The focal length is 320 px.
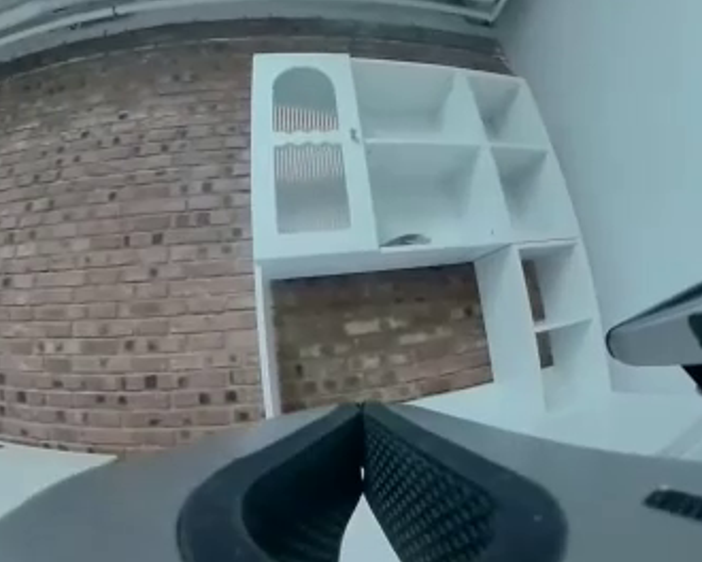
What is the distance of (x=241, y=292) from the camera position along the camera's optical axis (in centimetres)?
101.4

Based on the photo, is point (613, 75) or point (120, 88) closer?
point (613, 75)

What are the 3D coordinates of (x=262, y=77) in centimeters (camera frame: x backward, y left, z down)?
(-81.0, 26.1, -58.6)

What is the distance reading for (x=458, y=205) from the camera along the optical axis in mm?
1092

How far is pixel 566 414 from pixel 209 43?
1.955 metres

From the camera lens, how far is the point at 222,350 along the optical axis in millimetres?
973

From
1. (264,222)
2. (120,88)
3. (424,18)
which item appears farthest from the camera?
(424,18)

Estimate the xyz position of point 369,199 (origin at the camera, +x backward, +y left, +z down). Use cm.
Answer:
(-79.2, -4.5, -20.8)

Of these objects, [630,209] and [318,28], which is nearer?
[630,209]

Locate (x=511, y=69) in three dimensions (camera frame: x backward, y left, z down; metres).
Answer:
(-1.454, -0.900, -1.179)

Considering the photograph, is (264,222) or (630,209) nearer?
(264,222)

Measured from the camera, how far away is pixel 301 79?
2.767 feet

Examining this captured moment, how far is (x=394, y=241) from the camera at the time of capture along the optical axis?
2.954ft

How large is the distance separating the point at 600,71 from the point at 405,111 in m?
0.891

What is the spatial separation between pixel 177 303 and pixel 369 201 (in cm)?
69.1

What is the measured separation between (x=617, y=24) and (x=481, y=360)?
148.3 cm

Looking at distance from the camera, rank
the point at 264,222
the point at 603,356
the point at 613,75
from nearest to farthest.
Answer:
1. the point at 264,222
2. the point at 603,356
3. the point at 613,75

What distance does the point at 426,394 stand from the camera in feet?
3.449

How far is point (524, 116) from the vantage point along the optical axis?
1.034 metres

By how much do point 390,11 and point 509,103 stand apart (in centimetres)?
85.9

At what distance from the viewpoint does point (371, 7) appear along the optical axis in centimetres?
130.7

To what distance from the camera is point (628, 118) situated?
0.921 meters

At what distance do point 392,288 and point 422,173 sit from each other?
41.7 centimetres
